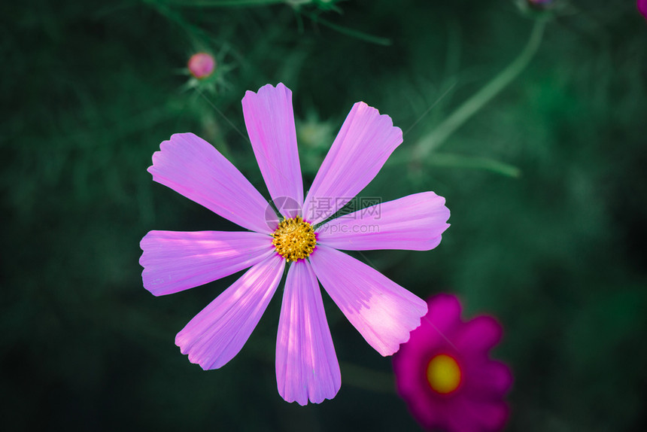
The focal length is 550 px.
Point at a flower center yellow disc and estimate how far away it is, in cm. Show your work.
Location: (294, 238)
Endpoints: (290, 217), (299, 259)
Apparent size = sqrt((299 - 290)**2 + (259 - 217)**2) = 43 px
Real size ~ 1.0 cm
Depth = focal length * real size / apparent size = 550 * 1.0 / 43 = 12.8 cm
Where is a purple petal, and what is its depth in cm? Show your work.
Location: (305, 341)
Endpoints: (299, 260), (311, 401)
Apparent size = sqrt((311 - 299)**2 + (401 - 260)**2) = 142 px
Real size ~ 3.2 cm
Depth = focal length * real size / apparent size = 550 * 3.2 / 142 = 12.4 cm
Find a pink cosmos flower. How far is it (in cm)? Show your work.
Location: (290, 244)
Endpoints: (186, 133), (392, 352)
Apparent size = sqrt((392 - 186)**2 + (352 - 133)**2) = 301 px
Real size ~ 6.8 cm
Depth = focal length * real size / apparent size = 550 * 6.8 / 301 = 12.4 cm
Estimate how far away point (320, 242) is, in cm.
13.3
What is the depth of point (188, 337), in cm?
11.9
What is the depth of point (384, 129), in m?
0.122
